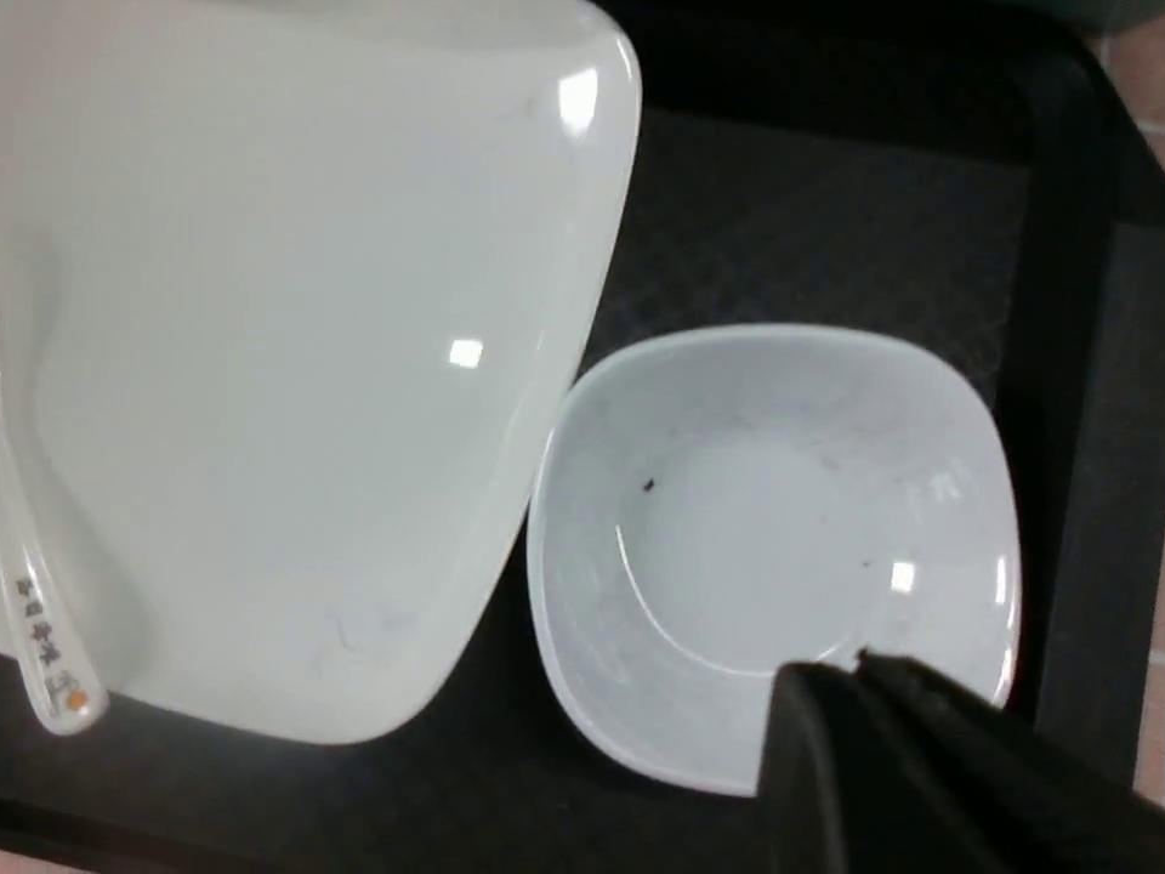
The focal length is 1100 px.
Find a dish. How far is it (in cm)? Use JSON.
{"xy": [761, 534], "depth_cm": 32.3}
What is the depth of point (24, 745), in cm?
32.9
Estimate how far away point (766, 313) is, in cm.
33.3
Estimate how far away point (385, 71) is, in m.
0.35
